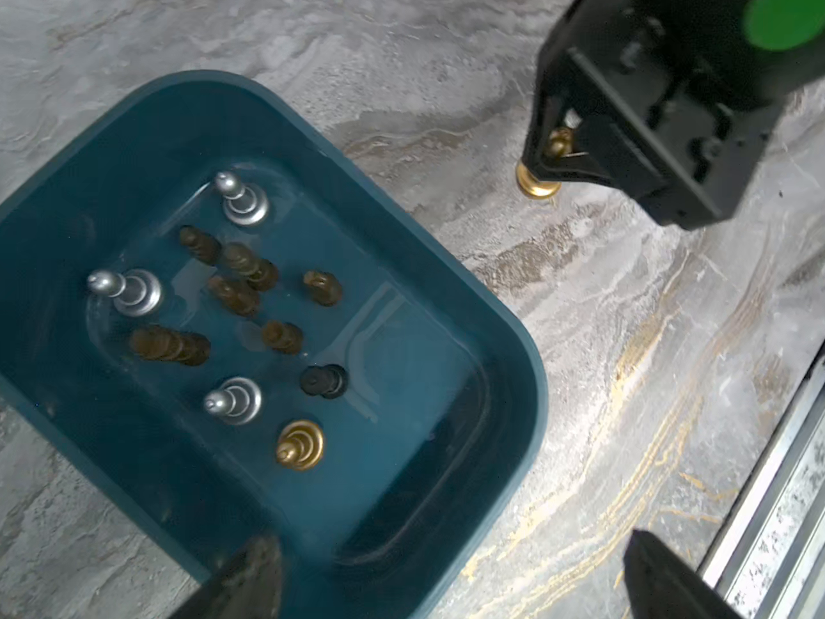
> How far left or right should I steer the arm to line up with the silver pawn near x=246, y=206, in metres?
left: 0.118 metres
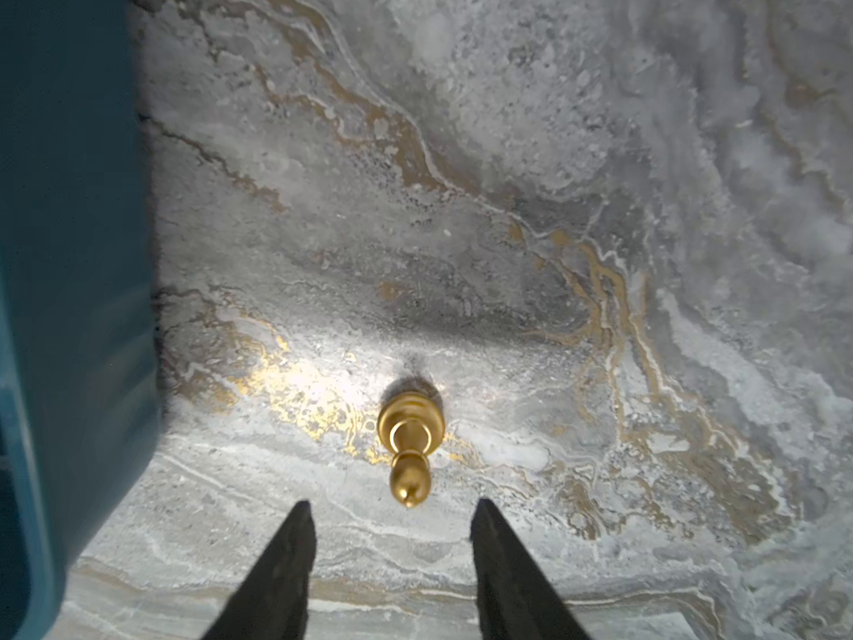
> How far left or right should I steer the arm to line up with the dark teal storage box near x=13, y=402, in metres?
left: 0.080 metres
